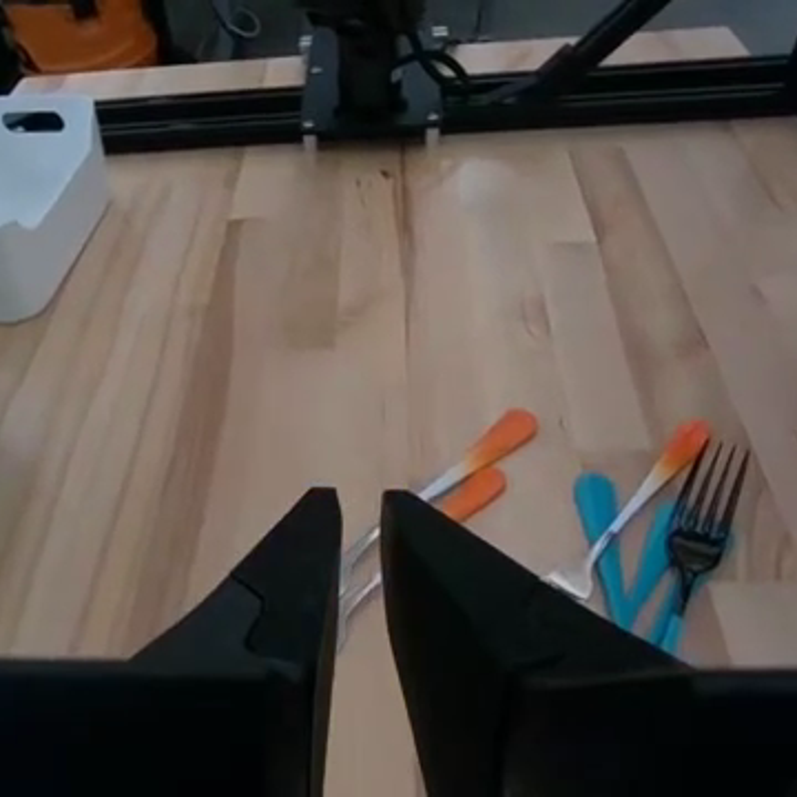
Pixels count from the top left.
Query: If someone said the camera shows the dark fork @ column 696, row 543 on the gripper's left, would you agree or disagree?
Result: Disagree.
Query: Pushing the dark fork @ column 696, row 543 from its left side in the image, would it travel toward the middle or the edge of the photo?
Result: The edge.
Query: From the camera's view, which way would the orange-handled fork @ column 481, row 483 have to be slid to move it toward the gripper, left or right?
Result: Left.
